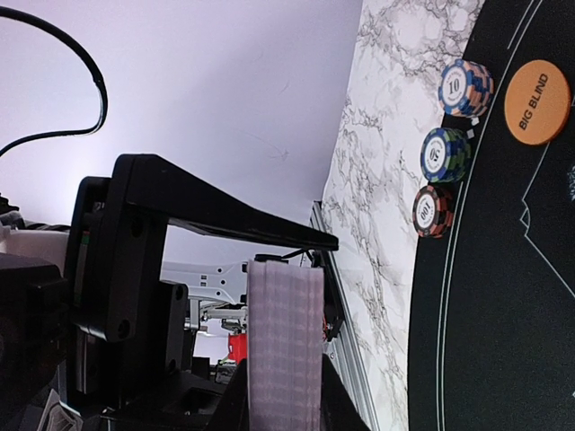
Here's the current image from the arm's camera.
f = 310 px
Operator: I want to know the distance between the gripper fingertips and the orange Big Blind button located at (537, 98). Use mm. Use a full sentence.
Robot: The straight-line distance between the gripper tips and the orange Big Blind button located at (537, 98) is 181 millimeters.
